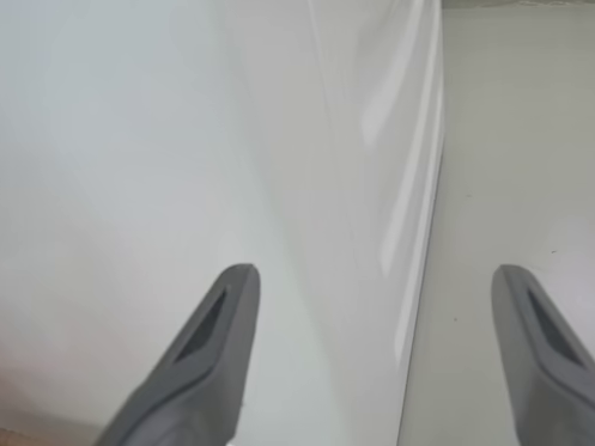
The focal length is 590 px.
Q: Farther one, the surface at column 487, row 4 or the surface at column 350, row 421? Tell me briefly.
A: The surface at column 487, row 4 is the farther one.
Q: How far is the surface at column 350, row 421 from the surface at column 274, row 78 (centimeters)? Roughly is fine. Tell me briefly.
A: Roughly 19 cm in a straight line.
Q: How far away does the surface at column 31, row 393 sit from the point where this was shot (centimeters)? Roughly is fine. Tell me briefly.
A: 32 cm or so.
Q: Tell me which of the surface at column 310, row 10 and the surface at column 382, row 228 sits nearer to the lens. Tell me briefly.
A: The nearer one is the surface at column 310, row 10.
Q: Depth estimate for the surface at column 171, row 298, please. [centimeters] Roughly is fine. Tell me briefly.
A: Around 22 cm.
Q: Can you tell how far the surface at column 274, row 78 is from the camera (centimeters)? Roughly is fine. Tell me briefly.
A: Close to 17 cm.
